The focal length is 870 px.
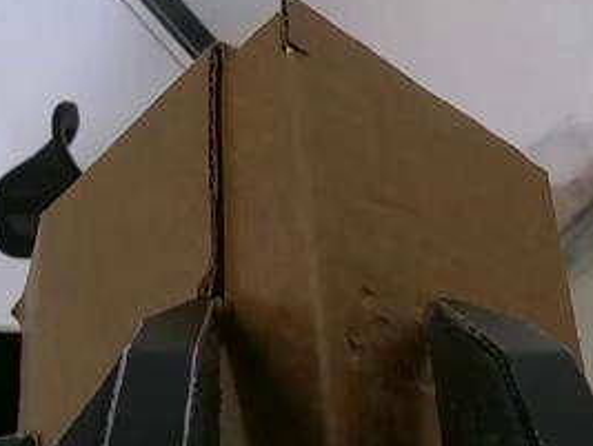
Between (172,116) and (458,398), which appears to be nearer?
(458,398)

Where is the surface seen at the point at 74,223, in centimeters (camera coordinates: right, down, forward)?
(-3.8, 0.0, 14.9)

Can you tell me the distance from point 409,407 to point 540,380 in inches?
1.03

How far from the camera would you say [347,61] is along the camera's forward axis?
11.8cm

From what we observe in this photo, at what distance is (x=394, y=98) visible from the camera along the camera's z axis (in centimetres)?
12.4

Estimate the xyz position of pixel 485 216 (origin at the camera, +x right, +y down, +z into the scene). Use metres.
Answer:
(0.029, -0.001, 0.134)

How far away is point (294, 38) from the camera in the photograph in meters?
0.112

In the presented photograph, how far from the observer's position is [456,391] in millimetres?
89

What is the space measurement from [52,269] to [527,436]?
4.20 inches

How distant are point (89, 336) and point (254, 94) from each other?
0.161 ft

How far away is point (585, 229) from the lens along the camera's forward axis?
2.103 ft

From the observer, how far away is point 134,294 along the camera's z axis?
0.127 metres

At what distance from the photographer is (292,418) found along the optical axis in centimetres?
9.4

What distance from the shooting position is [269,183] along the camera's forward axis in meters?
0.107

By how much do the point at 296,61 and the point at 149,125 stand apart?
0.104ft

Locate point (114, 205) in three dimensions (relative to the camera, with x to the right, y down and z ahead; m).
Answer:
(-0.029, -0.003, 0.138)

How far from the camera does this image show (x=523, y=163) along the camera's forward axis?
0.151 m

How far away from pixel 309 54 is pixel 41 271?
75mm
